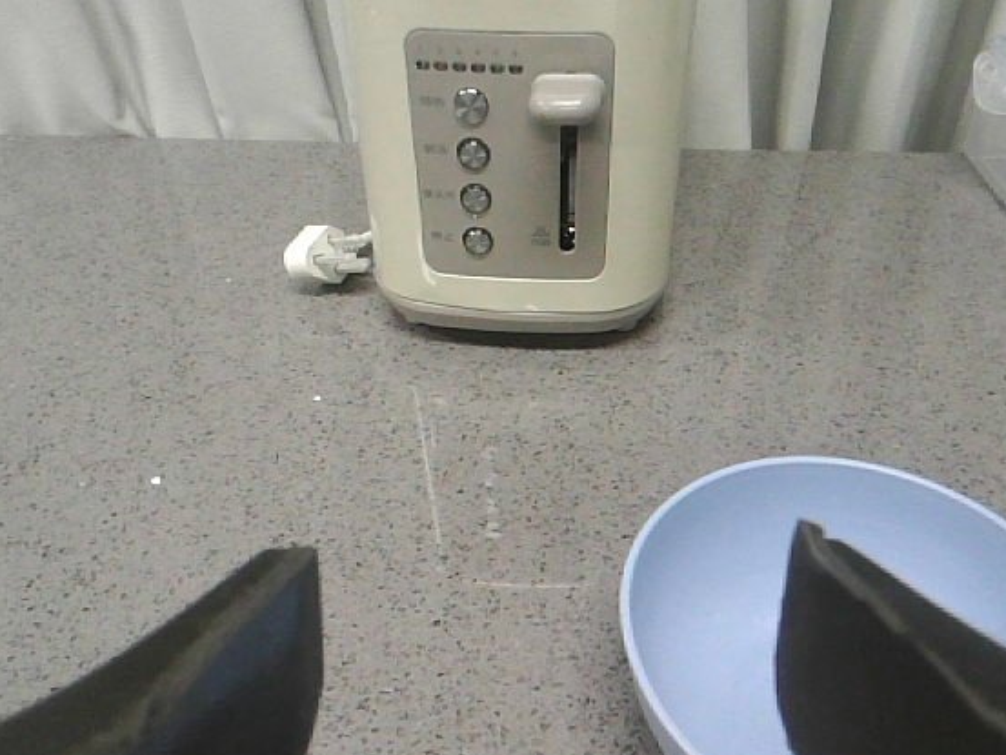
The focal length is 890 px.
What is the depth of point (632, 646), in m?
0.243
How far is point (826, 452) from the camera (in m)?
0.388
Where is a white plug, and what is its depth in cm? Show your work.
Location: (321, 255)
Endpoints: (326, 226), (326, 282)
Size in pixels = 282 - 226 = 56 px
Real size ~ 3.0 cm
Depth = focal length * real size / size in pixels = 890 * 3.0 / 56 = 47.7 cm
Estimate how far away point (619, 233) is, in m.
0.401
